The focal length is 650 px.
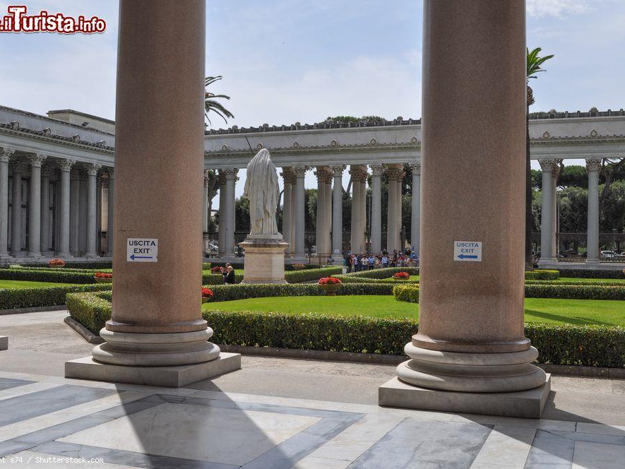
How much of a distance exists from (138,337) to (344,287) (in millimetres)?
19559

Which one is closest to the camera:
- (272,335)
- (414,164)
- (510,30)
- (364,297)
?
(510,30)

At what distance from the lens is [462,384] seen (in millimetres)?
8901

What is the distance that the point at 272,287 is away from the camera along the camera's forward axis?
28.3 m

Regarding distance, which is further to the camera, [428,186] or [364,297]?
[364,297]

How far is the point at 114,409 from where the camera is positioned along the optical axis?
8898mm

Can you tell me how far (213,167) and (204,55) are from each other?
65.5m

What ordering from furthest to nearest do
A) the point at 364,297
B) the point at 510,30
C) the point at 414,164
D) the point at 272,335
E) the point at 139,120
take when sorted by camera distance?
1. the point at 414,164
2. the point at 364,297
3. the point at 272,335
4. the point at 139,120
5. the point at 510,30

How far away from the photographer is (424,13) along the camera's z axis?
31.8 ft

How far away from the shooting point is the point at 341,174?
7005 cm

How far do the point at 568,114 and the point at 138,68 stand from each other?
60.7 m

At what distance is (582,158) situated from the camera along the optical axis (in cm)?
6340

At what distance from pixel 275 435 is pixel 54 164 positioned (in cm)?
6966

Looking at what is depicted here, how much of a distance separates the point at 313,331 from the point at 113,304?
5938 millimetres

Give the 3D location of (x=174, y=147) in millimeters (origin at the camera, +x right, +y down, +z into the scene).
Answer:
(-2339, -1461, 11006)

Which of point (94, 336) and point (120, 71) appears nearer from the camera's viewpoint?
point (120, 71)

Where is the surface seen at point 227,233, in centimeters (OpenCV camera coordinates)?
(-948, -12, 7284)

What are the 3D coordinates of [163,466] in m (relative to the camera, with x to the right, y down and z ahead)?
(-1.49, 2.33, 6.54)

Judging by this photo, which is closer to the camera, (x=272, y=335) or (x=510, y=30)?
(x=510, y=30)

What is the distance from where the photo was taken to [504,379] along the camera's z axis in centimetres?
895

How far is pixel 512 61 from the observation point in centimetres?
937

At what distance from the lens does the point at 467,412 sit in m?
8.88

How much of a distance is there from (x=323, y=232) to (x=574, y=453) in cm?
6392
